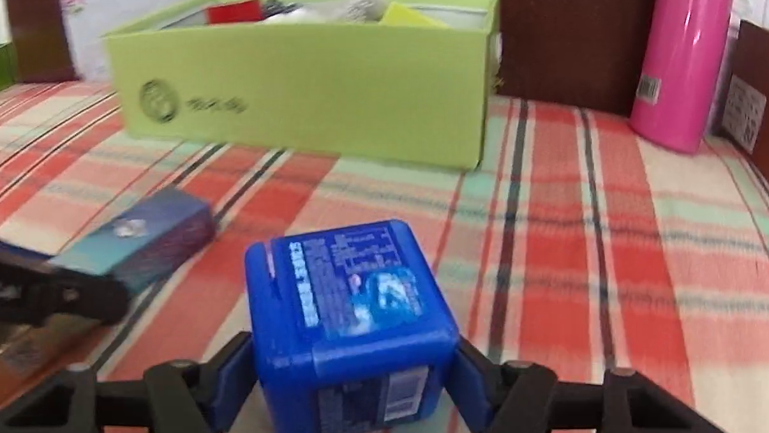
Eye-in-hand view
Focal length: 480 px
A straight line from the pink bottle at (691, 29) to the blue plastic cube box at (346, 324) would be 332 mm long.
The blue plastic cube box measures 50 mm across.
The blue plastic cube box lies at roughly 115 mm from the camera.
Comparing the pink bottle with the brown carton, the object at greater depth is the pink bottle.
